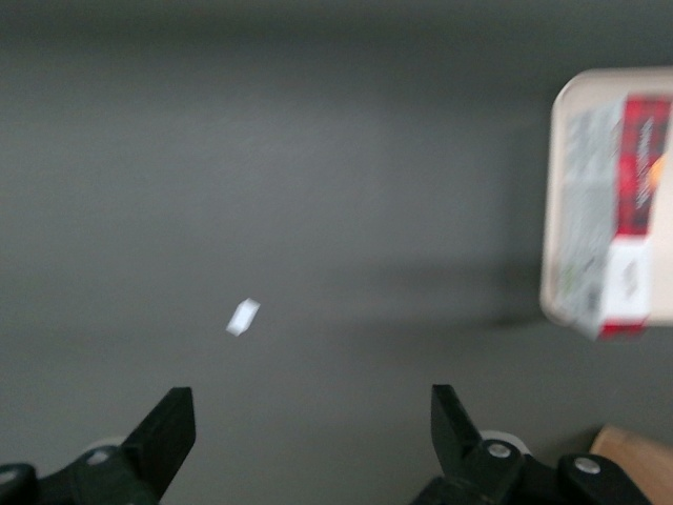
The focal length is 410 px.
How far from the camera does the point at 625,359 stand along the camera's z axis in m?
0.476

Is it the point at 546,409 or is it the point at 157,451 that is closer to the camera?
the point at 157,451

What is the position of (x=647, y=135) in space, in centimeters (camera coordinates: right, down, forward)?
(25.6, -10.2, 33.7)

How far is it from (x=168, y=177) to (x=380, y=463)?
1.400 ft

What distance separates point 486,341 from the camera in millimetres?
478

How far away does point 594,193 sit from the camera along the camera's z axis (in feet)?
1.253

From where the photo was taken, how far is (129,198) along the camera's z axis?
466mm

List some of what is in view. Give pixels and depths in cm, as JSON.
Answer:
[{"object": "tray", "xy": [589, 88], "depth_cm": 42.9}]

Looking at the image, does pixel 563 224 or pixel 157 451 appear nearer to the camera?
pixel 157 451

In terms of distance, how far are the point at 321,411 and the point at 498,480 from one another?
0.433m

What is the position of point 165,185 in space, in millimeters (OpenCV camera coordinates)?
(-198, -82, 463)

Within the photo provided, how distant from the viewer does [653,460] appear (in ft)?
1.484

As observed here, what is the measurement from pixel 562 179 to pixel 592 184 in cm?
6.2

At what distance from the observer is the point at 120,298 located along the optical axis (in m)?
0.484

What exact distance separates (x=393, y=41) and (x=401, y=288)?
269 mm

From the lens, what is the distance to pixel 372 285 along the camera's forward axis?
472 millimetres

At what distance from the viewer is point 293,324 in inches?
18.97

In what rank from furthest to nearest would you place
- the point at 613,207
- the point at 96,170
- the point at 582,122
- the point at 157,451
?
1. the point at 96,170
2. the point at 582,122
3. the point at 613,207
4. the point at 157,451
